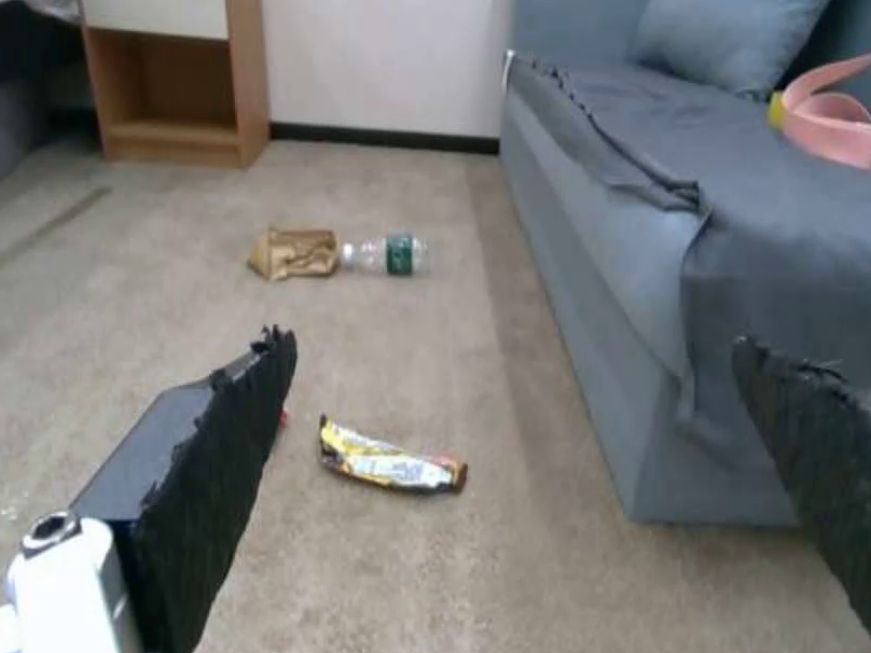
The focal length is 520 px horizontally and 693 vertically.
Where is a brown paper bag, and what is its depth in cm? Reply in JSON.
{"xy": [282, 254], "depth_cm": 107.0}
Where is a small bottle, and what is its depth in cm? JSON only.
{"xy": [398, 254], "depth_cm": 110.3}
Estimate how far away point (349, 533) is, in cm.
60.6
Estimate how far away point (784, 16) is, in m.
1.066
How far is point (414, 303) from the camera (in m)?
1.041
